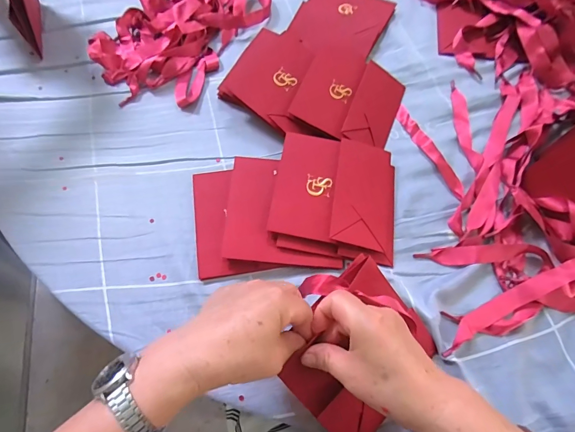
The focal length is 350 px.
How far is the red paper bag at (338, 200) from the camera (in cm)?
43.1
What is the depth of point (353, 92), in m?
0.478
